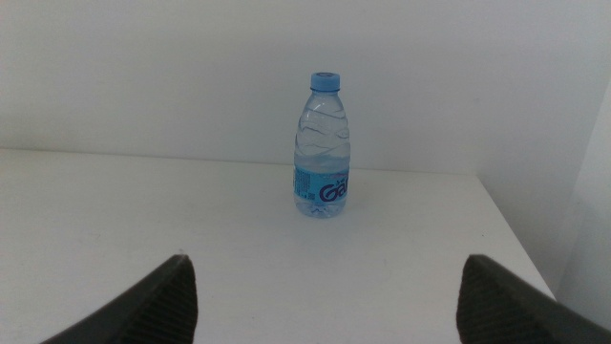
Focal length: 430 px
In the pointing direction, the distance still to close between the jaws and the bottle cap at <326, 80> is 37.2 centimetres.
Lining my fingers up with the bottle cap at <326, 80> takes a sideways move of 1.5 centimetres to the right.
